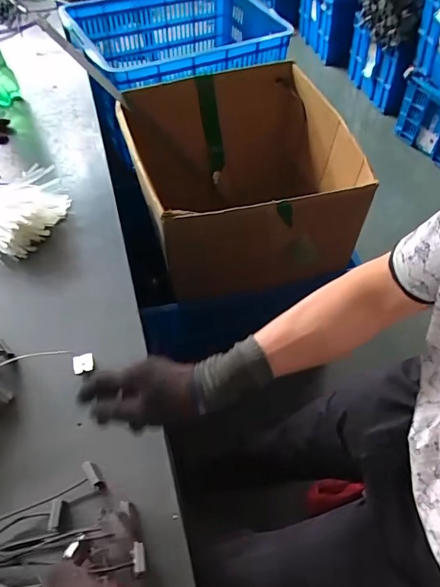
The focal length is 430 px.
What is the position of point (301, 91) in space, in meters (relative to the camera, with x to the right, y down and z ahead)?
(0.213, -0.523, 1.095)

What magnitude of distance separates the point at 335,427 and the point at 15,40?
156.0cm

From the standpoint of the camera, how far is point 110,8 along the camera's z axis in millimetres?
1519

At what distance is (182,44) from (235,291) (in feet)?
3.800

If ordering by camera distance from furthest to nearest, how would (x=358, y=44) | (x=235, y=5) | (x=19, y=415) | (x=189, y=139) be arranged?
1. (x=358, y=44)
2. (x=235, y=5)
3. (x=189, y=139)
4. (x=19, y=415)

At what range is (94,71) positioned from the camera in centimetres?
108.6

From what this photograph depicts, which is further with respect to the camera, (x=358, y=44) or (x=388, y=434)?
(x=358, y=44)

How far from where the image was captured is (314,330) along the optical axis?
1.621 ft

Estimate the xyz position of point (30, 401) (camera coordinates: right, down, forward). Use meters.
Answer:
(-0.294, 0.168, 0.674)

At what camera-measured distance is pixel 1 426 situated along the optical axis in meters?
0.645

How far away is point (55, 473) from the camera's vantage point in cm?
62.5

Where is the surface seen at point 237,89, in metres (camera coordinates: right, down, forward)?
(0.049, -0.545, 1.135)

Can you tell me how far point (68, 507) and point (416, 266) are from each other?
1.728 ft

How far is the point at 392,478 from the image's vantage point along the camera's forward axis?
0.563 metres

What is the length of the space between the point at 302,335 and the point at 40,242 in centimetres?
58.9

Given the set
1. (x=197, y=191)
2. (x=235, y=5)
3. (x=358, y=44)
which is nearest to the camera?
(x=197, y=191)

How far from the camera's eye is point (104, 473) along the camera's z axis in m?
0.604

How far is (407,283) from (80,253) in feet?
2.023

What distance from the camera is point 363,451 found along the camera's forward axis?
1.970 feet

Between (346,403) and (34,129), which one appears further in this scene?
(34,129)

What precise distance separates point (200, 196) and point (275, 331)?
943mm

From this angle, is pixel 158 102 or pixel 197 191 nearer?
pixel 158 102

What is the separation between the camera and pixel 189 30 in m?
1.649
